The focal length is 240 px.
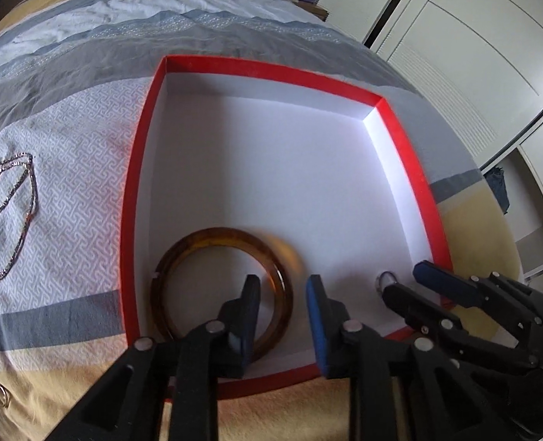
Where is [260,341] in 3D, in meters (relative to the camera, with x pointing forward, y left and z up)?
(0.113, 0.006, -0.063)

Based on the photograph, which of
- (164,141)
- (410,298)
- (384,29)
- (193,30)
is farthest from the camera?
(384,29)

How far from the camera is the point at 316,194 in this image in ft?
0.558

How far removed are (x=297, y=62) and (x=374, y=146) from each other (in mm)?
146

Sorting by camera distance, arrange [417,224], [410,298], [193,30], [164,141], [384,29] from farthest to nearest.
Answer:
[384,29], [193,30], [417,224], [164,141], [410,298]

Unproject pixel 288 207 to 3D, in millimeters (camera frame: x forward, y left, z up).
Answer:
(158, -11, 9)

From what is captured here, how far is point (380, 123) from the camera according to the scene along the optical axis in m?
0.204

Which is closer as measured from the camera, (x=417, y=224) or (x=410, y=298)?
(x=410, y=298)

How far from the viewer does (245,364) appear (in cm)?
7.1

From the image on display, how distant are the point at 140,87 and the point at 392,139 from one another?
0.774 feet

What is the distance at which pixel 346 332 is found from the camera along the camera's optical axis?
75mm

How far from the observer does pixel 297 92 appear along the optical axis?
187mm

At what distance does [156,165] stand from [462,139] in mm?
1142

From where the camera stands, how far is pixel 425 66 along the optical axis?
2.531 feet

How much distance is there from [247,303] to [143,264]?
0.190ft

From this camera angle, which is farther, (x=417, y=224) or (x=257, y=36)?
(x=257, y=36)

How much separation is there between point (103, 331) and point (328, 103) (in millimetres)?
247

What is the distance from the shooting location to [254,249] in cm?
13.2

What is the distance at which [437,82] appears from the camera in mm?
756

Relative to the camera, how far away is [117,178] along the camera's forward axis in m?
0.129

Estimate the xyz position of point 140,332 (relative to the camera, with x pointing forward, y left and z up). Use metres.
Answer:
(0.085, 0.058, -0.049)

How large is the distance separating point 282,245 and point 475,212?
284mm

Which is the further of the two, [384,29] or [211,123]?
[384,29]
